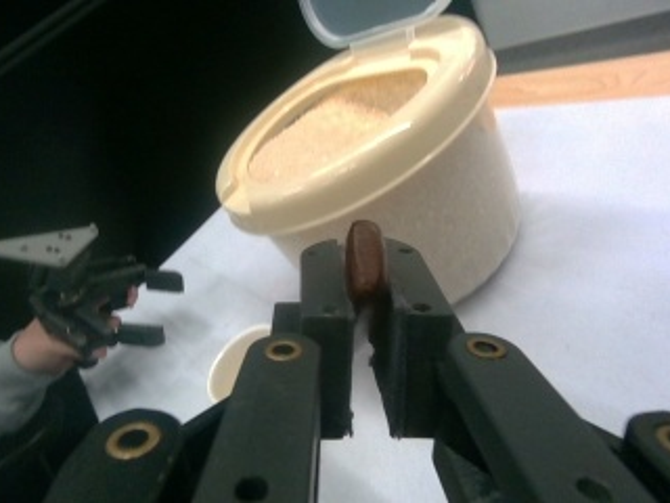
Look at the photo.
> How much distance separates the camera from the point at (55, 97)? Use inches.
41.1
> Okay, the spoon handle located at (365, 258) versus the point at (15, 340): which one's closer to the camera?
spoon handle located at (365, 258)
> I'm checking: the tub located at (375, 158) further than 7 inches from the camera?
yep
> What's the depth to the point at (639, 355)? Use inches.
9.6
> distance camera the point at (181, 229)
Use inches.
51.7
